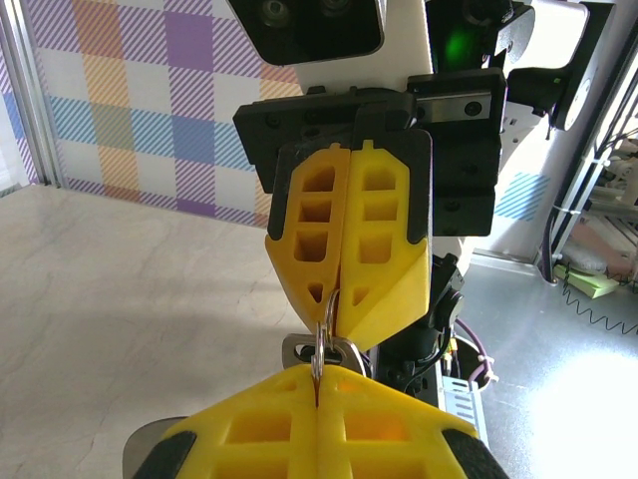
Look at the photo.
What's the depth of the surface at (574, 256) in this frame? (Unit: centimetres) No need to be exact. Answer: ~68 centimetres
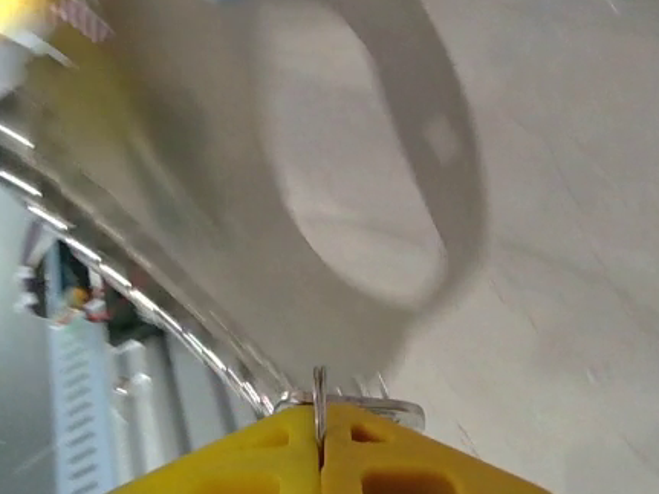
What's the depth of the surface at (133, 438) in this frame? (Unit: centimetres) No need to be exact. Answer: ~36 centimetres
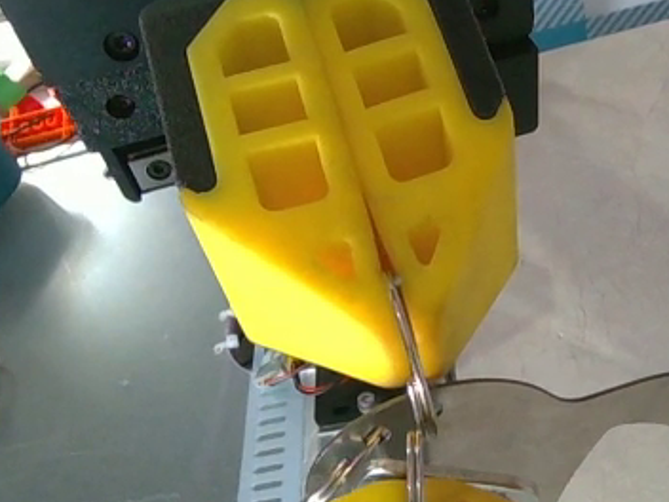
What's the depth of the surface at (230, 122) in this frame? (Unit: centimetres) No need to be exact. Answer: ~11 centimetres
